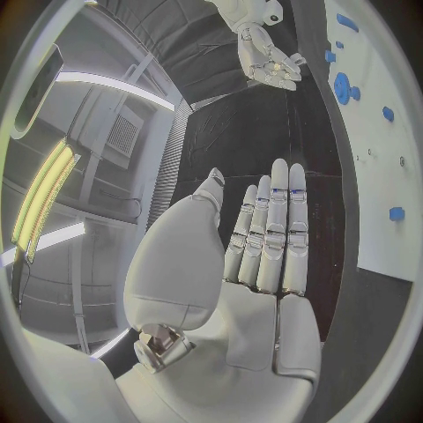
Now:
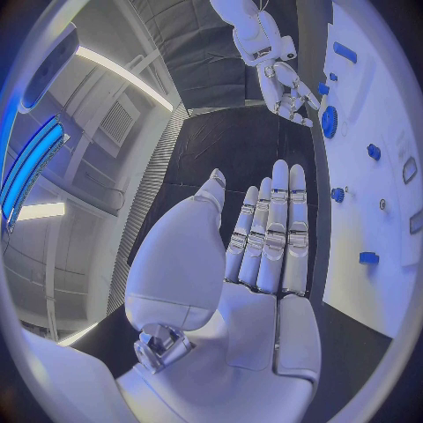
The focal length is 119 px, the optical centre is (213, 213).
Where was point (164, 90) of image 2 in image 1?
[163, 92]
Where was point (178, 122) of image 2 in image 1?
[183, 120]
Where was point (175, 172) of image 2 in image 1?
[188, 168]
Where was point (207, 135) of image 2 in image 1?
[215, 125]
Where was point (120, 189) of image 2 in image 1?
[136, 197]
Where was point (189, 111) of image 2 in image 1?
[191, 106]
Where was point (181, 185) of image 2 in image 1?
[196, 180]
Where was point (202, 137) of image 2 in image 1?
[209, 128]
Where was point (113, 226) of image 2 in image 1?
[134, 234]
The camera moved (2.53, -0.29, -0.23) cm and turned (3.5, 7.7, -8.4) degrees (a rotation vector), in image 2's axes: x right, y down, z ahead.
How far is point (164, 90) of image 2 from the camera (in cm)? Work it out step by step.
In image 1: (163, 92)
Lens distortion: too large to triangulate
Depth ≈ 202.8 cm
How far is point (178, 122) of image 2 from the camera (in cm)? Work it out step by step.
In image 1: (183, 120)
Lens distortion: too large to triangulate
Depth ≈ 157.1 cm
